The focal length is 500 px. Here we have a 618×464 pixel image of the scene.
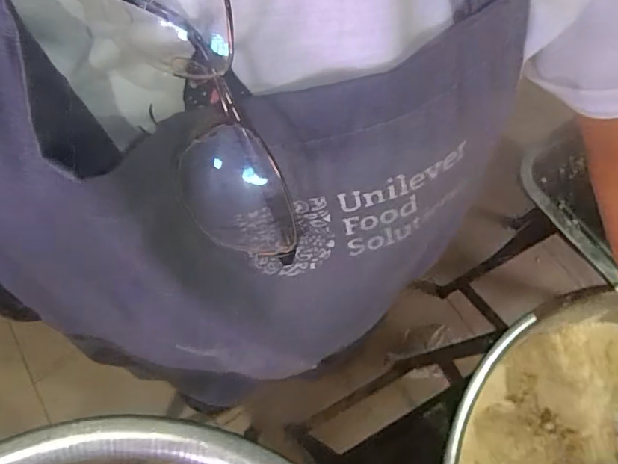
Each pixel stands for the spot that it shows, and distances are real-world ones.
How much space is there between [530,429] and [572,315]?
0.302 ft

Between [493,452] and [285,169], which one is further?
[493,452]

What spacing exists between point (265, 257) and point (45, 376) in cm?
106.7

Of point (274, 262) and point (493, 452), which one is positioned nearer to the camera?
point (274, 262)

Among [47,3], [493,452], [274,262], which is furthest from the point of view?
[493,452]

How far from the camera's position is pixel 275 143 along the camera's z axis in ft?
0.572

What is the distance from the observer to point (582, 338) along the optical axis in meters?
0.407

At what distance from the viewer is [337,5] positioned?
0.151 metres

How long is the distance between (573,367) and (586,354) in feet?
0.045

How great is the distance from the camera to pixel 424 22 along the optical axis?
16.0 cm

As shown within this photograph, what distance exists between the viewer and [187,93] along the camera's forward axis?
0.166 metres

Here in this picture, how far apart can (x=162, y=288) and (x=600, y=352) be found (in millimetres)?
357

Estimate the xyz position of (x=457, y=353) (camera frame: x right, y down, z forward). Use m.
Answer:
(0.255, 0.203, 0.937)

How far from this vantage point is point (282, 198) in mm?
190

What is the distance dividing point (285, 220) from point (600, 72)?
19.0 centimetres

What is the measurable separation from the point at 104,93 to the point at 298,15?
72 mm

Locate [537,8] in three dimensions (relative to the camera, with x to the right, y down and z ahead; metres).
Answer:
(0.081, -0.081, 0.176)

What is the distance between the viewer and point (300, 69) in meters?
0.165

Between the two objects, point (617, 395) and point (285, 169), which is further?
point (617, 395)

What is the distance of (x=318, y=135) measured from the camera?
172 mm

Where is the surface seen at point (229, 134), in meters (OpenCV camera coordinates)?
(-0.029, -0.036, 0.174)

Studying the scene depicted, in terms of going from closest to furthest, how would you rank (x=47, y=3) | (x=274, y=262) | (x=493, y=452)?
(x=47, y=3) → (x=274, y=262) → (x=493, y=452)

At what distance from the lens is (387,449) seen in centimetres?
44.8
